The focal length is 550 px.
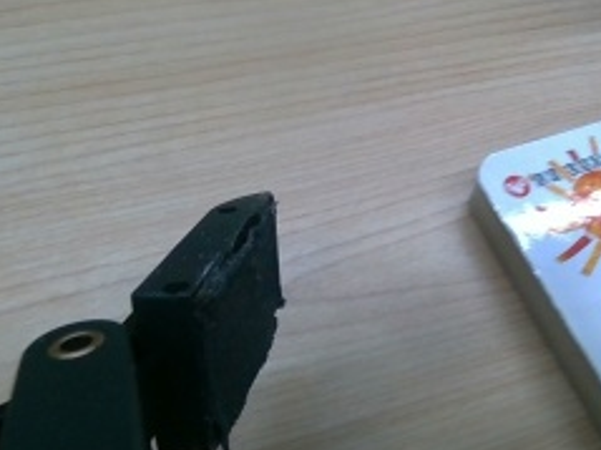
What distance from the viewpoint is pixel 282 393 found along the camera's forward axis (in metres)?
0.120

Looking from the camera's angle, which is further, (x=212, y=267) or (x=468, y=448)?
(x=468, y=448)

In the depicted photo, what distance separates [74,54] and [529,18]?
0.494ft

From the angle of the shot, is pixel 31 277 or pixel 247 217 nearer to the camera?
pixel 247 217

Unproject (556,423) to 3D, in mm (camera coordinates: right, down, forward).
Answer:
(56, 44, 114)

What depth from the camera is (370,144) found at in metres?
0.154

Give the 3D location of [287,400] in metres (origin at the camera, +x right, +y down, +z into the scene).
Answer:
(-0.002, 0.037, 0.119)

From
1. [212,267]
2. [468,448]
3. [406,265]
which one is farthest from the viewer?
[406,265]

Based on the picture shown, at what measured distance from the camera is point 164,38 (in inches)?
6.93

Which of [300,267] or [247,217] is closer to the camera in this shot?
[247,217]

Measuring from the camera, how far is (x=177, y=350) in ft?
0.230

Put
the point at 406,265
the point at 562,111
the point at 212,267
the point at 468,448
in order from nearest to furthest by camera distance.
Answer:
the point at 212,267 < the point at 468,448 < the point at 406,265 < the point at 562,111

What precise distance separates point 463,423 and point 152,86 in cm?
12.5

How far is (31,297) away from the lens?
0.437 ft

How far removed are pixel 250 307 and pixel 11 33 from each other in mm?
141

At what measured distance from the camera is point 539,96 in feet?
0.535

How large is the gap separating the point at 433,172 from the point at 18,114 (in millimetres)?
115

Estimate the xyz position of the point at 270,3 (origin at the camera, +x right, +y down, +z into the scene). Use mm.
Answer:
(-10, -75, 185)

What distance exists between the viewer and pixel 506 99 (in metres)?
0.163

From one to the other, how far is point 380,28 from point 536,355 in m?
0.116

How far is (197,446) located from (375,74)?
0.415ft

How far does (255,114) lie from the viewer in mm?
160

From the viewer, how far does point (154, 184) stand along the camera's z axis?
0.148m
